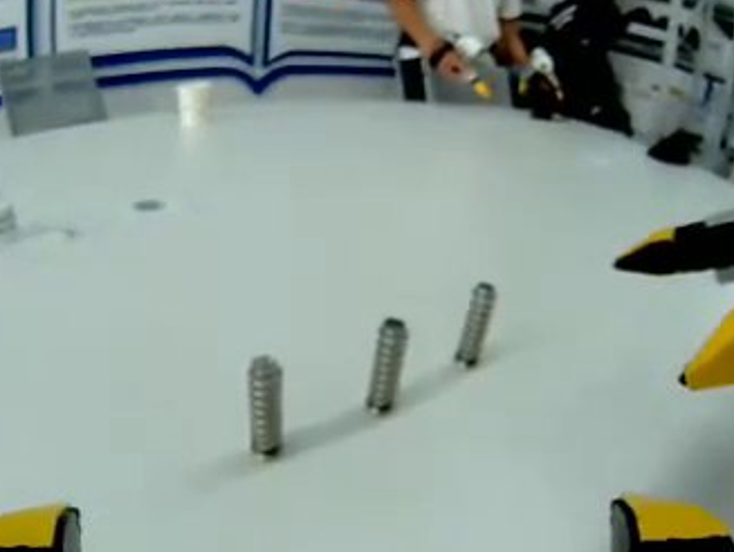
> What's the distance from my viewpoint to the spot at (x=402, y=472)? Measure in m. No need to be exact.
About 0.23 m.
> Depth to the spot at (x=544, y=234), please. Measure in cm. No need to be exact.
About 54 cm.
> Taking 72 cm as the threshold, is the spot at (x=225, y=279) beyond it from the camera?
Nope.
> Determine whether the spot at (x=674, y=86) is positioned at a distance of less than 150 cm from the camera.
Nope.
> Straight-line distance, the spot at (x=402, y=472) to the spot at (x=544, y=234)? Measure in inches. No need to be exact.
About 16 in.
